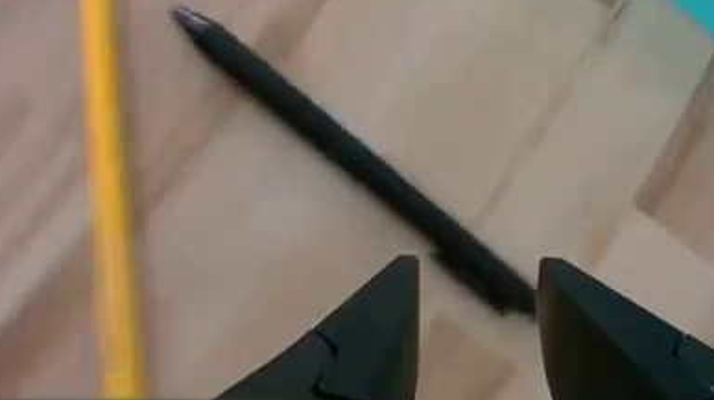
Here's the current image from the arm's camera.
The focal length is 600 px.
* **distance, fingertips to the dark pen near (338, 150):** 8.2 cm
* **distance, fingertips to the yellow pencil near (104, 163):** 11.4 cm
